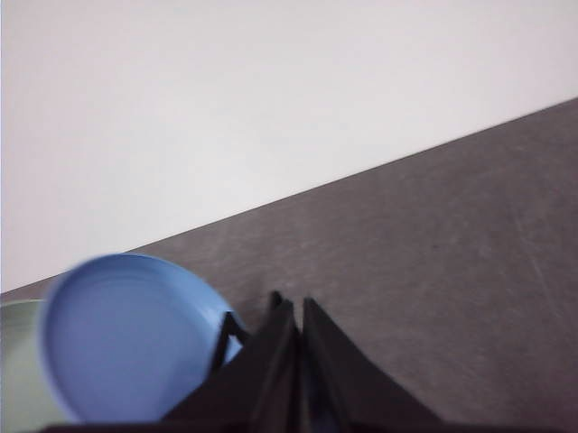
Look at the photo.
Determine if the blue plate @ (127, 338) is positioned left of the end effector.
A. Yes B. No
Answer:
A. Yes
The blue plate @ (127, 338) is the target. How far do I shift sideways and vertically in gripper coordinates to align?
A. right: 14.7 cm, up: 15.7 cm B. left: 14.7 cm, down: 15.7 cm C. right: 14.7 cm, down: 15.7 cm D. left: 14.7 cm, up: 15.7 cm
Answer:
B. left: 14.7 cm, down: 15.7 cm
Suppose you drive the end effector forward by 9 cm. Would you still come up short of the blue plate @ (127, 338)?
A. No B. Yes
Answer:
B. Yes
